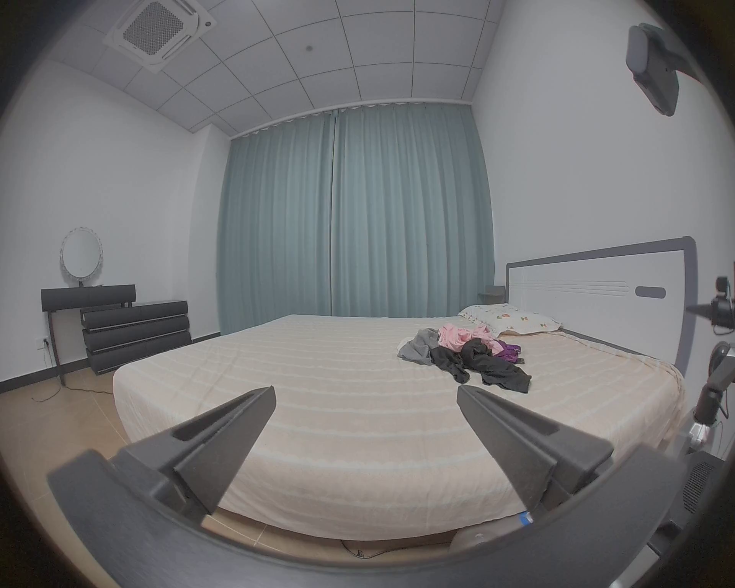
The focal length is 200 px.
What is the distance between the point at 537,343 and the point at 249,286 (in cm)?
268.0

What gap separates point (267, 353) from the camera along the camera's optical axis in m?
0.770

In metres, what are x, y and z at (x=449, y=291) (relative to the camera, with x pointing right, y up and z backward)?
(0.833, 0.024, -1.901)

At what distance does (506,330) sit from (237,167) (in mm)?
3398

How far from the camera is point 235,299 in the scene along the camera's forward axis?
7.336 ft

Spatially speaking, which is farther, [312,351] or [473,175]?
[473,175]

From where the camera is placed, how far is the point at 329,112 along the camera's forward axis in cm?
193.7

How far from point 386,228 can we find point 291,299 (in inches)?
50.37

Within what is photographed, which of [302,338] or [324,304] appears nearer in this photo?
[302,338]

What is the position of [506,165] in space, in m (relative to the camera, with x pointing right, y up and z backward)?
(1.234, 1.132, -1.340)

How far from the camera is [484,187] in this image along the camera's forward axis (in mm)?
1755

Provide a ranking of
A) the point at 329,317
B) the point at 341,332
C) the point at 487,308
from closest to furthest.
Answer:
the point at 341,332 → the point at 487,308 → the point at 329,317

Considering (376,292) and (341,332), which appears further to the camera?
(376,292)

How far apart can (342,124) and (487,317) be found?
2.543 metres

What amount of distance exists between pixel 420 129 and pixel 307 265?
200.9 centimetres

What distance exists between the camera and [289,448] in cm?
29.5

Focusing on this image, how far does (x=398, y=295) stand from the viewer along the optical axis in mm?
1962

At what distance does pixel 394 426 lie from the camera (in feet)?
1.198

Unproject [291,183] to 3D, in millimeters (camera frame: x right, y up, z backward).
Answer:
(-877, 1276, -2043)

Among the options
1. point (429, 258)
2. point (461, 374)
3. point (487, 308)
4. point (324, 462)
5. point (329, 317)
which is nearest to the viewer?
point (324, 462)

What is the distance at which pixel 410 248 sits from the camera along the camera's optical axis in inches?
75.40

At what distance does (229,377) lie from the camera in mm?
528

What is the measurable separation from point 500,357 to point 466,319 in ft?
2.855
